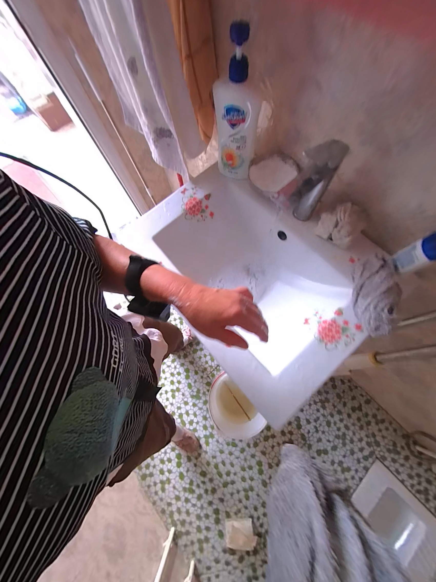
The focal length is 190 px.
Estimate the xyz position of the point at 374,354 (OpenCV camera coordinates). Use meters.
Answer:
(0.418, 0.170, 0.514)

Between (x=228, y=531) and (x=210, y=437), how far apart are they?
0.38m

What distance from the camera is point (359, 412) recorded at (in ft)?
3.44

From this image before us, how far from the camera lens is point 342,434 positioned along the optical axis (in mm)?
1016

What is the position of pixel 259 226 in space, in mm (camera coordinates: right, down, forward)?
(118, -183, 544)

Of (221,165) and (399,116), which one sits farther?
(221,165)

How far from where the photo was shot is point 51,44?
59.4cm

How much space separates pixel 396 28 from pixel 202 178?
0.42 m

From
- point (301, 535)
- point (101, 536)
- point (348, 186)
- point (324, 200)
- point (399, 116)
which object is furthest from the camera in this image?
point (101, 536)

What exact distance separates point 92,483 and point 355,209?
598 millimetres

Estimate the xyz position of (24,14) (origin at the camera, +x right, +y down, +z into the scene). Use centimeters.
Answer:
(-54.2, -77.1, 53.8)

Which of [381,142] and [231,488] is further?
[231,488]

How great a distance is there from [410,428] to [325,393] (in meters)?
0.37

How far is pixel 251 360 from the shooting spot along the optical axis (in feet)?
1.34

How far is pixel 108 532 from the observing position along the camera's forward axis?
717 millimetres

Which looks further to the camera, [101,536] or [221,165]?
[101,536]

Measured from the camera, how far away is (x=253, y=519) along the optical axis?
3.132 ft

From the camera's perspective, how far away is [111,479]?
0.43 meters

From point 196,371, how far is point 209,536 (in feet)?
2.47

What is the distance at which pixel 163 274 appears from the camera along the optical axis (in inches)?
10.73

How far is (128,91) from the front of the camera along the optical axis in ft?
1.53

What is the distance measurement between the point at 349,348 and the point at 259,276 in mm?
300

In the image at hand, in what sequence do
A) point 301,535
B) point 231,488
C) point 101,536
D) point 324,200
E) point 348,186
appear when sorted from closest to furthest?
point 301,535 < point 348,186 < point 324,200 < point 101,536 < point 231,488
